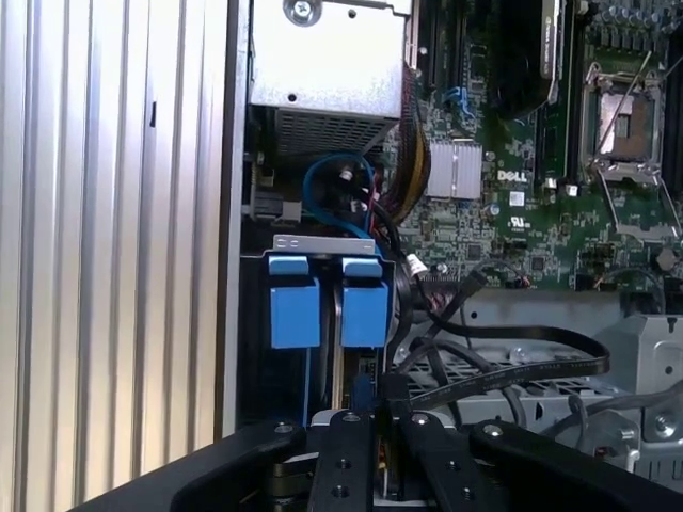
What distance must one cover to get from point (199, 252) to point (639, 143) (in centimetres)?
37.7

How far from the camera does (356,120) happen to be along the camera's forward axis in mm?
176

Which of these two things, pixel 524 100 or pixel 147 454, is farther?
pixel 147 454

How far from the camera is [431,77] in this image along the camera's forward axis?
31.2 centimetres

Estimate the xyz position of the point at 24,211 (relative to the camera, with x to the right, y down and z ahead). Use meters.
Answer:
(-0.225, -0.035, 0.295)

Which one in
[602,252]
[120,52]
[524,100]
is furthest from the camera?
[602,252]

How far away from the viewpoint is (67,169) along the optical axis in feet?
0.99

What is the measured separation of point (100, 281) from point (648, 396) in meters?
0.36

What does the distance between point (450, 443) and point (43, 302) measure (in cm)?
31.2

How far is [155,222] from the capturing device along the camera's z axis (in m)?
0.31

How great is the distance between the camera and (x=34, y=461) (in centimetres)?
30.2

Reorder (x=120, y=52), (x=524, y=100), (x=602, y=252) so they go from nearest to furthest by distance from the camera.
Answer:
1. (x=524, y=100)
2. (x=120, y=52)
3. (x=602, y=252)

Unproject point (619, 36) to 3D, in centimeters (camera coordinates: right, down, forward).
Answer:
(22.8, -18.4, 34.4)

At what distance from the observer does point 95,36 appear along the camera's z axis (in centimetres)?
30.2

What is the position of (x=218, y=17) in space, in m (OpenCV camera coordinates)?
(-0.095, -0.186, 0.319)

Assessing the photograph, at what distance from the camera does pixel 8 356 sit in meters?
0.30

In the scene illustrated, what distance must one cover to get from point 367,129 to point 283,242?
6.4cm

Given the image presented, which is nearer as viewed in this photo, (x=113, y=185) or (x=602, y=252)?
(x=113, y=185)

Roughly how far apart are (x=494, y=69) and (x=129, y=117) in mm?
279

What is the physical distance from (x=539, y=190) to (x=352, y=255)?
0.756ft

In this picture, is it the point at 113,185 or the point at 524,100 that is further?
the point at 113,185

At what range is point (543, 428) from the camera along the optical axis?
26.2cm

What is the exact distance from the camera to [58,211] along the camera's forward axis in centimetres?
30.0
